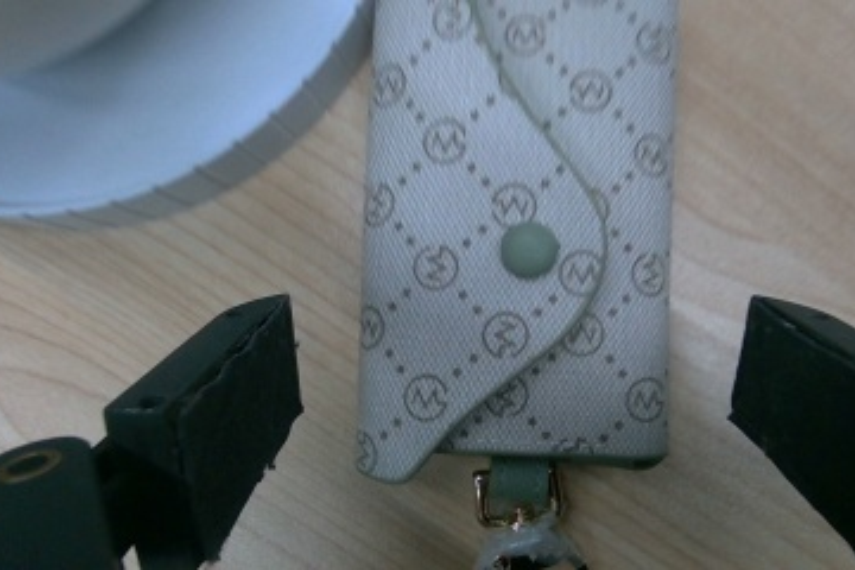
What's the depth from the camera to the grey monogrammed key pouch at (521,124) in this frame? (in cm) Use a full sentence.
The camera sees the grey monogrammed key pouch at (521,124) at a depth of 9.6 cm.
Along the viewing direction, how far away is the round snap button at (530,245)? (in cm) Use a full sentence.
Looking through the camera, the round snap button at (530,245) is about 9.5 cm away.
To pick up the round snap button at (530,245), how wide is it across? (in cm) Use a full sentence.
The round snap button at (530,245) has a width of 1.0 cm.
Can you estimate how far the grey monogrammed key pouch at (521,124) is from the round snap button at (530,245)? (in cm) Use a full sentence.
The round snap button at (530,245) and the grey monogrammed key pouch at (521,124) are 2.3 cm apart.
